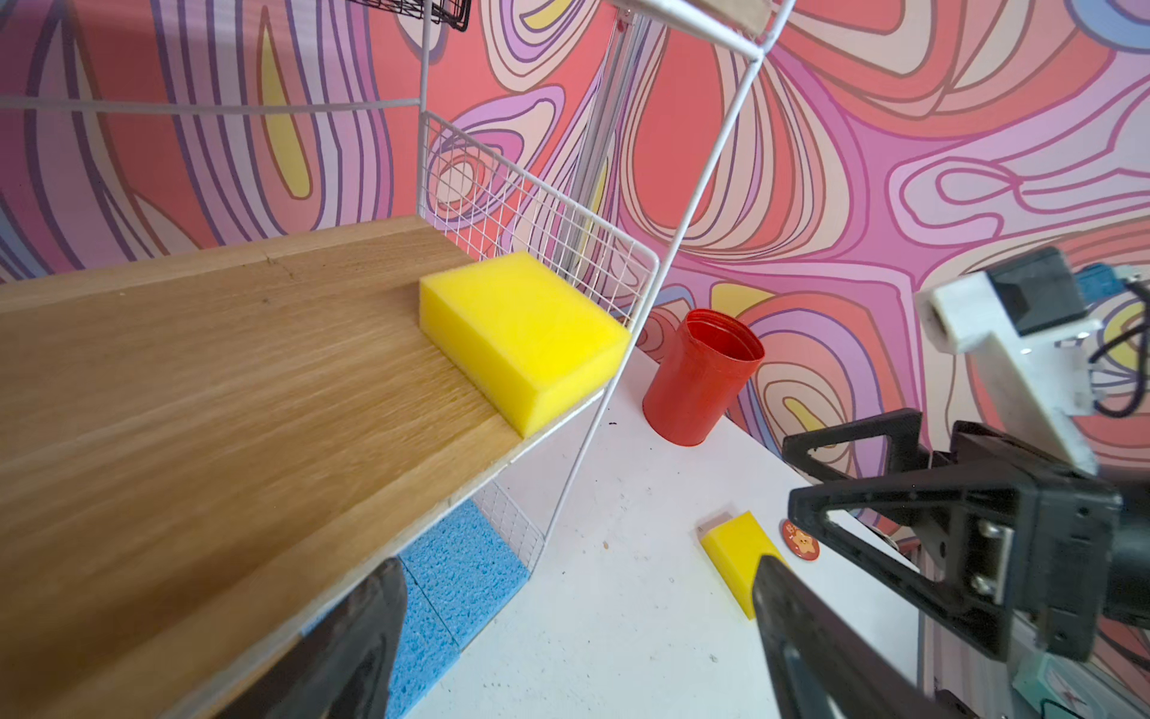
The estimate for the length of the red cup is 183 mm.
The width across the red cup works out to 100 mm.
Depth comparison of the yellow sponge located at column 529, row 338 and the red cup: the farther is the red cup.
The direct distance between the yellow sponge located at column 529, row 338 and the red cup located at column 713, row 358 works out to 352 mm.
